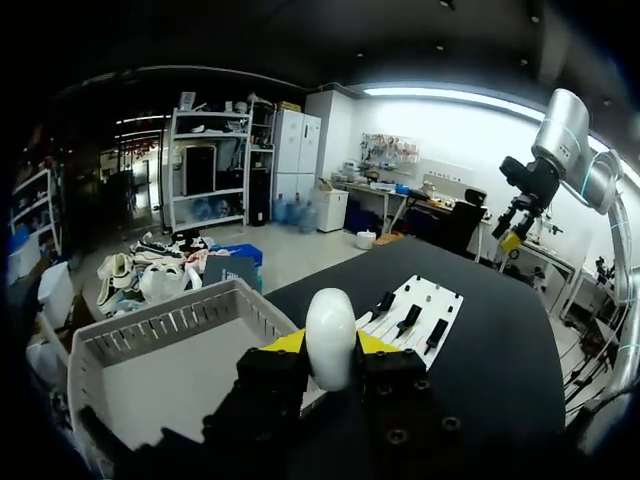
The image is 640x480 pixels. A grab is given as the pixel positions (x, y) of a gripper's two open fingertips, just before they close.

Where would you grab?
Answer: [[397, 321], [415, 331]]

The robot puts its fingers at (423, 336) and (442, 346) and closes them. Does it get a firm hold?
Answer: Yes

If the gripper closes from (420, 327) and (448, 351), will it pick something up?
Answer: Yes

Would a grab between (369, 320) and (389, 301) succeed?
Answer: Yes

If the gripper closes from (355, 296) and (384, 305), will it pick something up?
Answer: No

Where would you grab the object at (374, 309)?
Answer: [[371, 302], [399, 313]]

